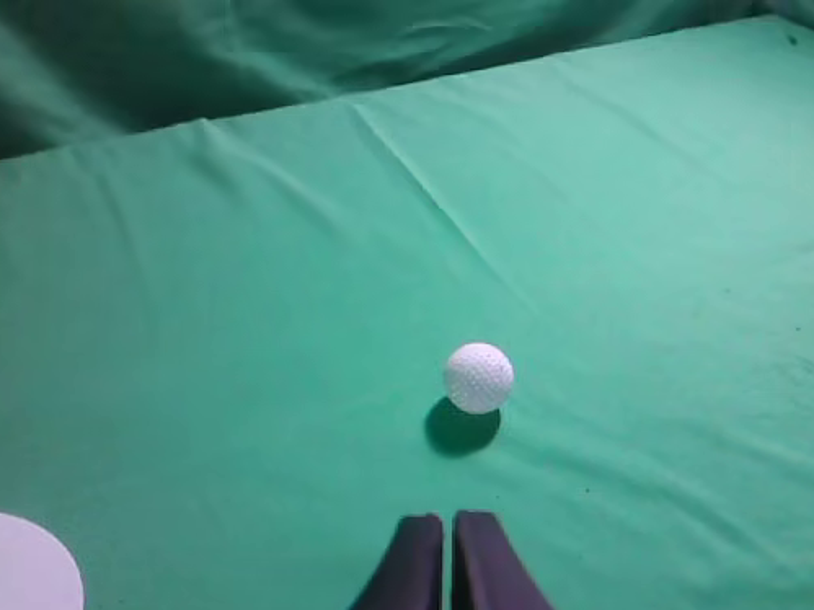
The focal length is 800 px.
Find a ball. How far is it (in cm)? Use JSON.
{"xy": [480, 374], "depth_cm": 43.4}
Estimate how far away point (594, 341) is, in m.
0.51
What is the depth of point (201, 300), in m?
0.52
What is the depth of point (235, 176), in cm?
62.7
